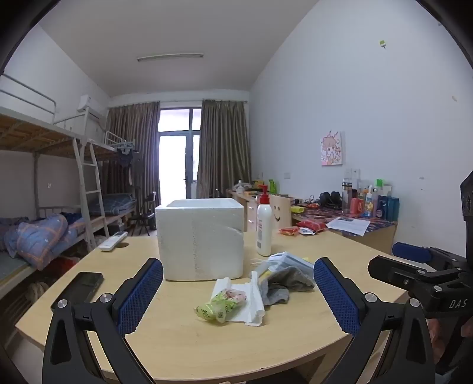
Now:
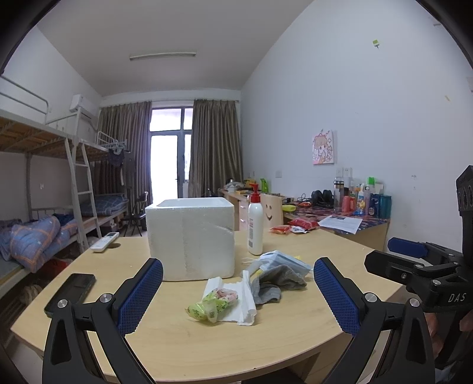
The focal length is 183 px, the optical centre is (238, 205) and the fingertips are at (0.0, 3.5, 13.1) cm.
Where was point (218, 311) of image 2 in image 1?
[226, 311]
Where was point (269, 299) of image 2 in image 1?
[277, 300]
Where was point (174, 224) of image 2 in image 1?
[183, 224]
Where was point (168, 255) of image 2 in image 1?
[176, 256]
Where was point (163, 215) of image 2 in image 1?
[172, 215]
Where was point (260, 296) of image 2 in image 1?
[268, 297]
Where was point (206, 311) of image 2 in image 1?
[214, 311]
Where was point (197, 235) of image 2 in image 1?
[206, 236]
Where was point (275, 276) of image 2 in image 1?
[284, 277]
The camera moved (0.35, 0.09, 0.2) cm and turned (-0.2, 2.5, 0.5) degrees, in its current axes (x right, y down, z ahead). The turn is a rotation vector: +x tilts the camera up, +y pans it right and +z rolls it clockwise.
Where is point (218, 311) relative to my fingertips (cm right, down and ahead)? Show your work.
In image 1: (226, 311)
Lens distortion: too large to triangulate
Depth ≈ 23.9 cm
Right of the camera ≈ -3.0 cm
Down from the camera ≈ 15.8 cm
Offset = (right, down, depth) − fingertips = (-3.0, 15.8, 23.9) − (0.0, 3.5, 13.1) = (-3.0, 12.3, 10.8) cm
Is that point where the fingertips would close? no
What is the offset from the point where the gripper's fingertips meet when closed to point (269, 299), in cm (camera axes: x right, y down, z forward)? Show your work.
In image 1: (277, 300)
Lens distortion: too large to triangulate
Depth ≈ 28.4 cm
Right of the camera ≈ 5.5 cm
Down from the camera ≈ 16.2 cm
Offset = (right, down, depth) − fingertips = (5.5, 16.2, 28.4) − (0.0, 3.5, 13.1) = (5.5, 12.7, 15.3) cm
Is that point where the fingertips would close? no
